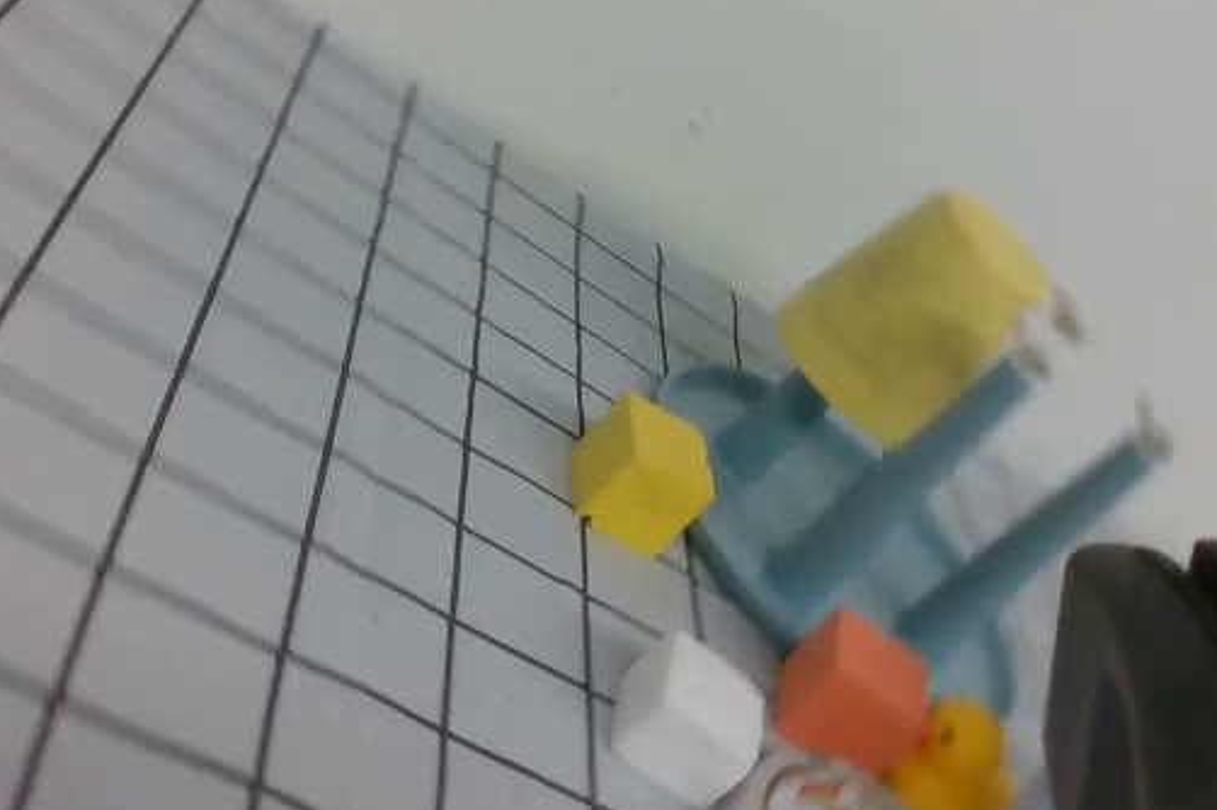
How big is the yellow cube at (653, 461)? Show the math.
Physical span: about 4.9 cm
Edges: (594, 524), (689, 424)
Span in pixels = sqrt((689 - 594)^2 + (524 - 424)^2) = 138 px
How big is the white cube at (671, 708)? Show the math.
Physical span: about 4.4 cm
Edges: (626, 676), (753, 766)
Span in pixels = sqrt((753 - 626)^2 + (766 - 676)^2) = 156 px
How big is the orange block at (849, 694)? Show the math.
Physical span: about 4.7 cm
Edges: (789, 654), (916, 739)
Span in pixels = sqrt((916 - 789)^2 + (739 - 654)^2) = 153 px
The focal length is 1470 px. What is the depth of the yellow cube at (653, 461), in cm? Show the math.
Depth = focal length * physical span / span in pixels = 1470 * 4.9 / 138 = 52.2 cm
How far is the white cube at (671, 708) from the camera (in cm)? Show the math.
Depth = focal length * physical span / span in pixels = 1470 * 4.4 / 156 = 41.5 cm
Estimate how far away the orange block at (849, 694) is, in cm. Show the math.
Depth = focal length * physical span / span in pixels = 1470 * 4.7 / 153 = 45.2 cm
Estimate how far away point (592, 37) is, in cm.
65.6
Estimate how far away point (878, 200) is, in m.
0.720
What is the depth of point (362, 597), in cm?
39.4
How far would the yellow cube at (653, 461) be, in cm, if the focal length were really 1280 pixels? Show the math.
Depth = focal length * physical span / span in pixels = 1280 * 4.9 / 138 = 45.4 cm
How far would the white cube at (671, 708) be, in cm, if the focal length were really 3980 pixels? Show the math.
Depth = focal length * physical span / span in pixels = 3980 * 4.4 / 156 = 112.3 cm
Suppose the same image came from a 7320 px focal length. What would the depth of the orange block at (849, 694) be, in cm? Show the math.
Depth = focal length * physical span / span in pixels = 7320 * 4.7 / 153 = 224.9 cm
